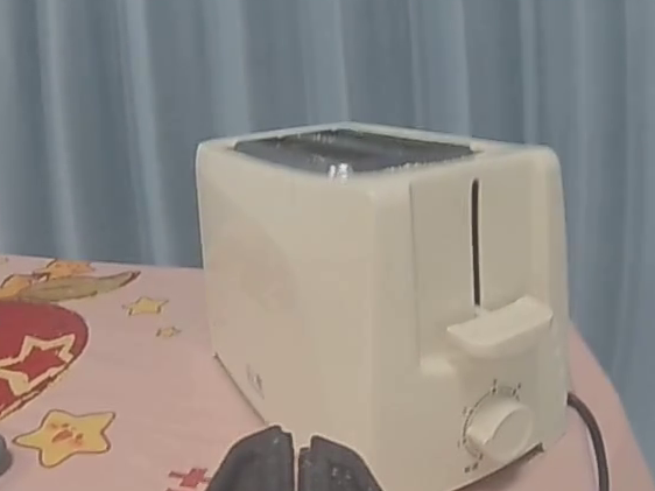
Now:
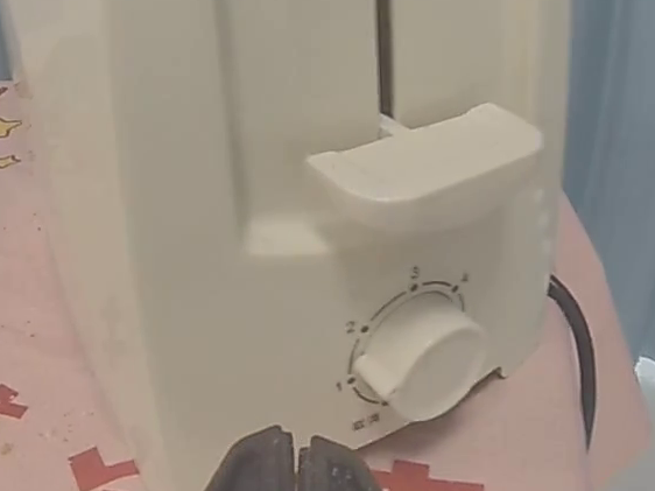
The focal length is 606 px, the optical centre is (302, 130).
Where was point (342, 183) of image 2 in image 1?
[461, 338]
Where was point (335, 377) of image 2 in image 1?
[458, 439]
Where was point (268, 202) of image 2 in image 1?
[429, 349]
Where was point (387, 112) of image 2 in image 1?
[478, 304]
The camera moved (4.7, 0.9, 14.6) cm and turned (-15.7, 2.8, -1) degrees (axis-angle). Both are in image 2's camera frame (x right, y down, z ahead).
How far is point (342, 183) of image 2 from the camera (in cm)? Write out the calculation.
Same point in image 1: (461, 338)
Lens distortion: too large to triangulate
Depth ≈ 11.2 cm
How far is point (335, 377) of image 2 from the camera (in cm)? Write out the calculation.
Same point in image 1: (458, 439)
Lens distortion: too large to triangulate
Depth ≈ 13.4 cm
